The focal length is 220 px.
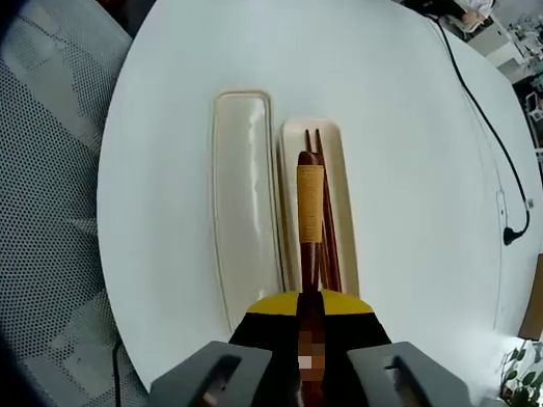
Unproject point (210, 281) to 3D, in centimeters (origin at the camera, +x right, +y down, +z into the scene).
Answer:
(-5.2, 6.4, 16.7)

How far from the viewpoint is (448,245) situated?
0.206 metres

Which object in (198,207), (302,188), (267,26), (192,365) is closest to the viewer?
(192,365)

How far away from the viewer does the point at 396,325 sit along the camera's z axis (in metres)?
0.183

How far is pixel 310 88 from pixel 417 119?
0.488ft

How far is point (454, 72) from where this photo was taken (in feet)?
0.869

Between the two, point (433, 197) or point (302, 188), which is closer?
point (302, 188)

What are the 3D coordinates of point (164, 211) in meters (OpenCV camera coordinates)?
(-0.090, 0.007, 0.169)

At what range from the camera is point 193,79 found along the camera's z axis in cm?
18.6

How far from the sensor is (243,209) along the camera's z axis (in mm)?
178

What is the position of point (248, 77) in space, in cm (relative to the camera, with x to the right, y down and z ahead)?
(-2.7, -12.5, 19.4)

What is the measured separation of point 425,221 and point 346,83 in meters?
0.182

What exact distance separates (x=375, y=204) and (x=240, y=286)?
145 mm

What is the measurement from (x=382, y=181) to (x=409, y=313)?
0.154 metres

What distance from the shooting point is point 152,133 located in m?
0.175

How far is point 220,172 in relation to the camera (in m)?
0.179

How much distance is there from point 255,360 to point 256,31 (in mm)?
293

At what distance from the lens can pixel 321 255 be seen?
174mm

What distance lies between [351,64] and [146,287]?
32.0 cm

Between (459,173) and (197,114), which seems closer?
(197,114)

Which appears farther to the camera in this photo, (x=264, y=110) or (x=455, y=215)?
(x=455, y=215)

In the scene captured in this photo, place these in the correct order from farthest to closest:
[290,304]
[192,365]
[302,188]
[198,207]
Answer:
[198,207] > [302,188] > [290,304] > [192,365]

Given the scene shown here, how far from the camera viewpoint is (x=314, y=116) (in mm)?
198
